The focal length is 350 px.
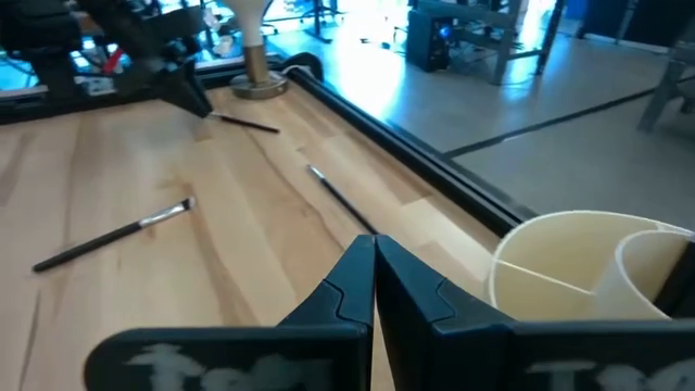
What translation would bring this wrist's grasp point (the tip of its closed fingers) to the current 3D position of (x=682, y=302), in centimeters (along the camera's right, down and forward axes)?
(13.4, 2.9, 4.2)

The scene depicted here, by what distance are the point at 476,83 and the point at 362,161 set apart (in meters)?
3.105

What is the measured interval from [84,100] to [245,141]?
305mm

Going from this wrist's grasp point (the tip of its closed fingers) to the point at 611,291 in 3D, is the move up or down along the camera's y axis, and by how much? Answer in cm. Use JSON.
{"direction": "down", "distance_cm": 2.2}

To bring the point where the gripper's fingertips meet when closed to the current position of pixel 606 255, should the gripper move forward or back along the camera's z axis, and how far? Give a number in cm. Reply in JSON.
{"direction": "forward", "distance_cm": 9.1}

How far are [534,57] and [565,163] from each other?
2.040 m

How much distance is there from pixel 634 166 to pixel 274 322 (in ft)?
8.028

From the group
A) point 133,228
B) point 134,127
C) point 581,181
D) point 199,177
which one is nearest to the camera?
point 133,228

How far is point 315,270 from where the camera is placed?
0.947ft

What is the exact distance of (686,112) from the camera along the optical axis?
8.268 ft

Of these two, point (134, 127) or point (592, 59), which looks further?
point (592, 59)

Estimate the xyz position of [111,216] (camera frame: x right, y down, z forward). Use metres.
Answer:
(-0.232, 0.024, 0.347)

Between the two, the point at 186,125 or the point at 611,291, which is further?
the point at 186,125

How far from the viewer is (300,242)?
1.033 ft

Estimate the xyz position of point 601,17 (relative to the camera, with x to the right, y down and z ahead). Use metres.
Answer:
(2.983, -2.032, 4.078)

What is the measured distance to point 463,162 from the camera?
6.745 feet

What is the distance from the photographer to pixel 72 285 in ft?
0.911

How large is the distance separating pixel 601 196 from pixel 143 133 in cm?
203.8

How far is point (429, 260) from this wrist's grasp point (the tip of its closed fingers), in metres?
0.200

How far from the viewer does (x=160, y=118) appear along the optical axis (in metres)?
0.538

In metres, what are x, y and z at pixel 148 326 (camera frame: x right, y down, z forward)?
(-0.139, 0.095, 0.247)

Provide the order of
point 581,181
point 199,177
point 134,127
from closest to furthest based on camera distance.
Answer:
point 199,177, point 134,127, point 581,181

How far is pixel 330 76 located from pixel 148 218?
3.177 m

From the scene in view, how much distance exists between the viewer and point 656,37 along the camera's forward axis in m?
3.711

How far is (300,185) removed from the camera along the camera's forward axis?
38.9cm

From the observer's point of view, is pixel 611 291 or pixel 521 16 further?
pixel 521 16

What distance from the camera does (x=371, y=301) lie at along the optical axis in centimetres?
6.7
